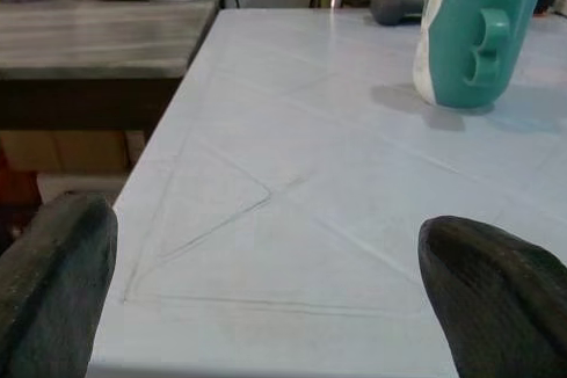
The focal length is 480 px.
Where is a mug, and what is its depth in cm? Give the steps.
Location: (472, 45)
Opposite edges: (421, 34), (520, 51)
Size in pixels = √((520 - 421)² + (51 - 34)²) = 100 px
True size ≈ 7.5 cm
Distance = focal length × true size / size in pixels = 480 × 7.5 / 100 = 36.0 cm
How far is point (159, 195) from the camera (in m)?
0.28
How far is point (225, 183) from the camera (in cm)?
29.8
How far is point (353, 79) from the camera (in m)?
0.48
